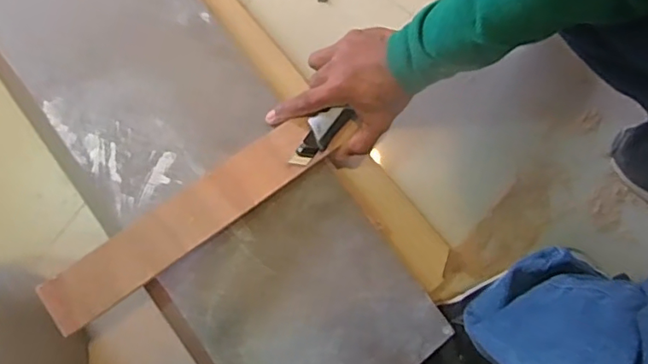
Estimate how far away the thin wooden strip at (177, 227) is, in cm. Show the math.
Edges: (55, 323), (350, 122)
Real size ≈ 36.3 cm
Size in the image = √((350 - 55)² + (323 - 122)²) = 357 px
Focal length ≈ 570 px
Distance from the camera = focal length × real size / size in the image = 570 × 36.3 / 357 = 58.0 cm
